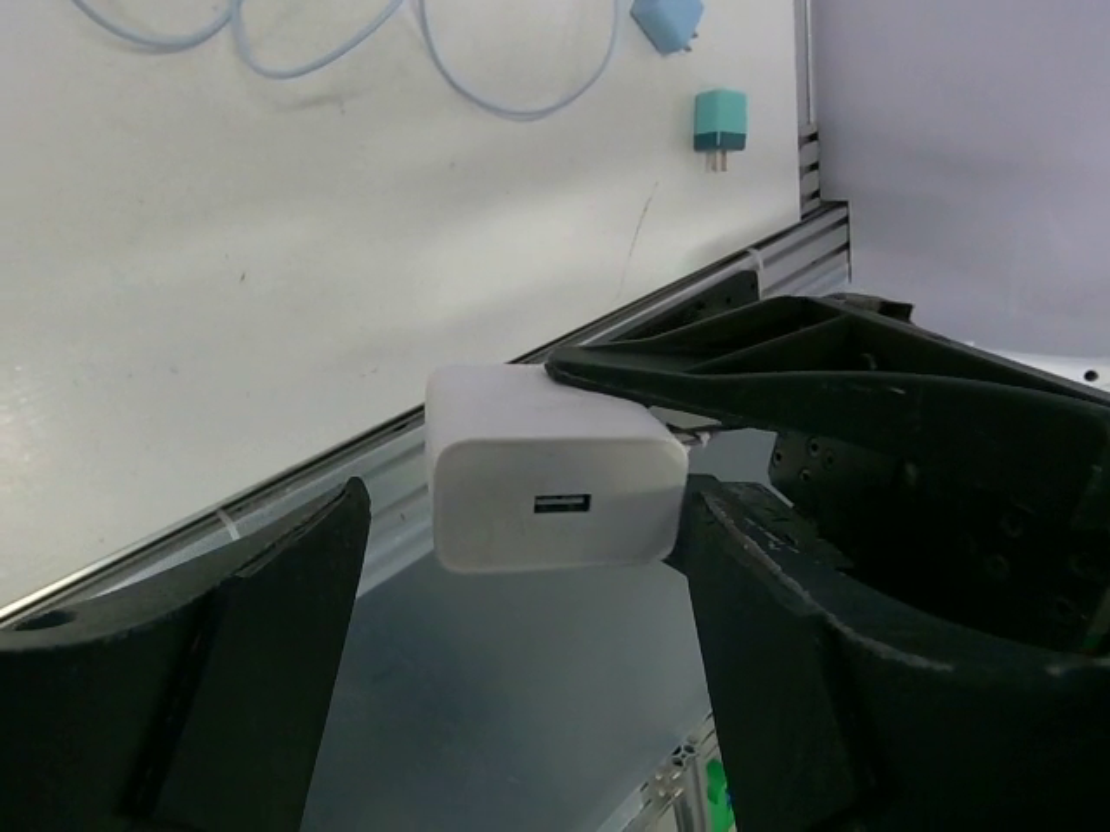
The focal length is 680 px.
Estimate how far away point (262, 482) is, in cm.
38.9
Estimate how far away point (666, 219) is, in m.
0.56
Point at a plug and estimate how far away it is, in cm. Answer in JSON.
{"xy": [668, 39], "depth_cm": 49.7}
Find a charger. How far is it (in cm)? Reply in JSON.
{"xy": [552, 475], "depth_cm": 14.0}
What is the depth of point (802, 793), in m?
0.08
